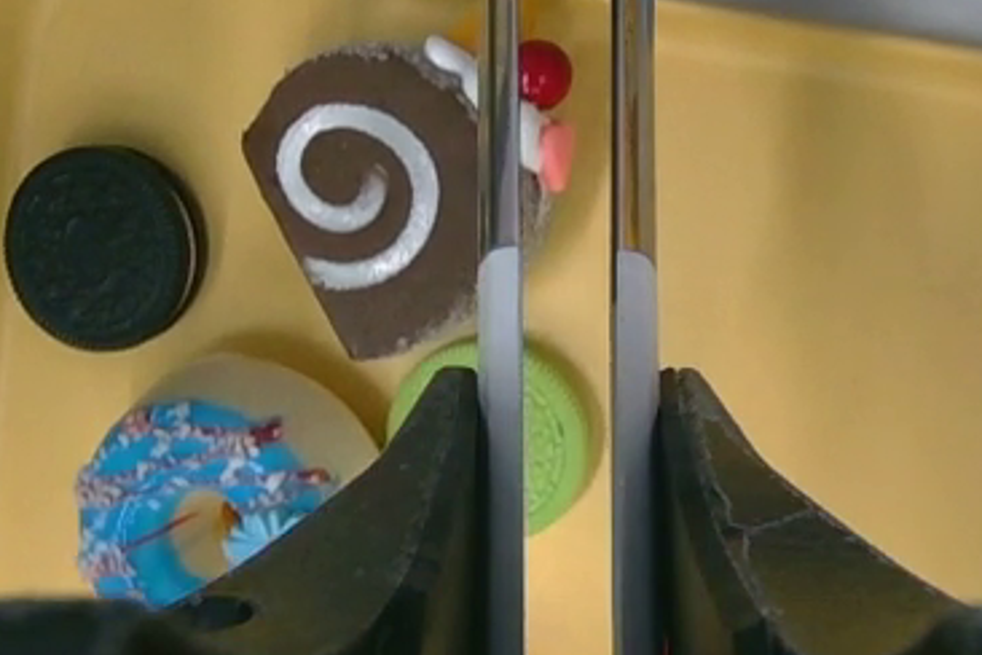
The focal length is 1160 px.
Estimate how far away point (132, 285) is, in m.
0.26
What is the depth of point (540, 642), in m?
0.26
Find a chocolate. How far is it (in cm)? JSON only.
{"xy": [360, 135], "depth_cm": 21.7}
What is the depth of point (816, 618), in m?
0.07
